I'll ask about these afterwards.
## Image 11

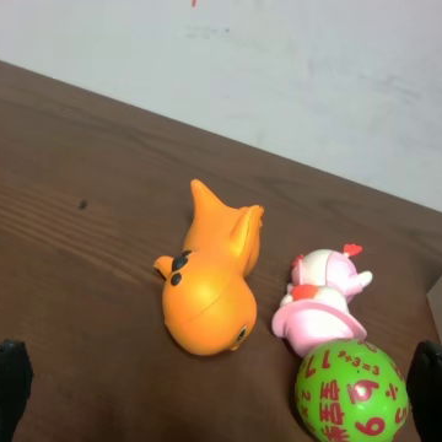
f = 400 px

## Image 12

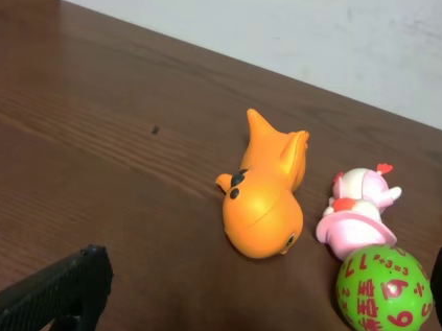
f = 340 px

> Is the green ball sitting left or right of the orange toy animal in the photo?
right
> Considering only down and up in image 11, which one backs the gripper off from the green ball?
up
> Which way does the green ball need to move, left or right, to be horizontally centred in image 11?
left
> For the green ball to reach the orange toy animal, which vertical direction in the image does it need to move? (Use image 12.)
up
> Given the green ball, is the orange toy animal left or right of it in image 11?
left
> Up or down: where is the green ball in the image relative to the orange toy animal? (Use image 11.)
down
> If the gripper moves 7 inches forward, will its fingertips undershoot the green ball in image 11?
No.
